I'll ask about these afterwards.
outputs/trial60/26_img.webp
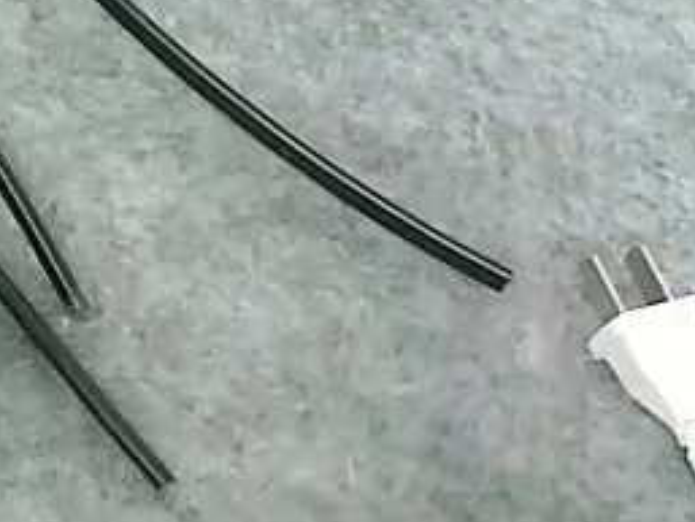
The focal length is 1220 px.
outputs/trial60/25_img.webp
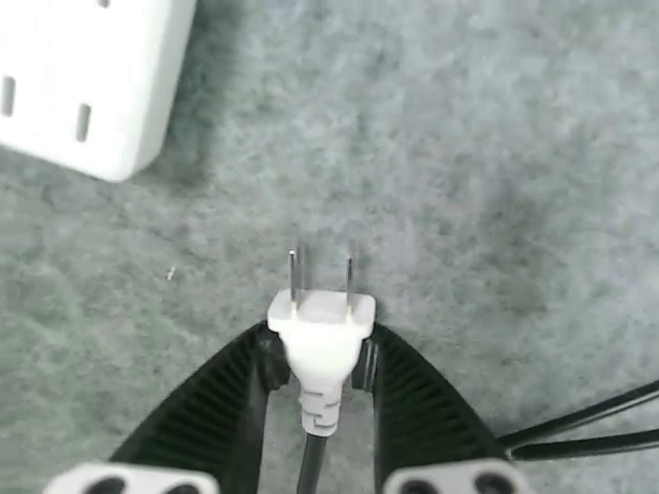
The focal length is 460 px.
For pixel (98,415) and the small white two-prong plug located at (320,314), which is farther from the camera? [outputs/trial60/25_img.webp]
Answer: Pixel (98,415).
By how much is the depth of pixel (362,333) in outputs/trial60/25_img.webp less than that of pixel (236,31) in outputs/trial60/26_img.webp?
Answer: 14.7 cm.
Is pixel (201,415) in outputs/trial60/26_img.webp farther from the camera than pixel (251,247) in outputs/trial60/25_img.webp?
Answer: Yes.
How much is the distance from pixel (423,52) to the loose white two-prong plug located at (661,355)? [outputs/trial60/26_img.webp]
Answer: 8.8 cm.
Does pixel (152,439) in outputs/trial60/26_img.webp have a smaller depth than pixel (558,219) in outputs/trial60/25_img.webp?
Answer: No.
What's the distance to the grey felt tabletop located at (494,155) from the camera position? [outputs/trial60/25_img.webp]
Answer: 10.6 cm.
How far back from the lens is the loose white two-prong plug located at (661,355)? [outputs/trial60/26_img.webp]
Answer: 23.1 cm.
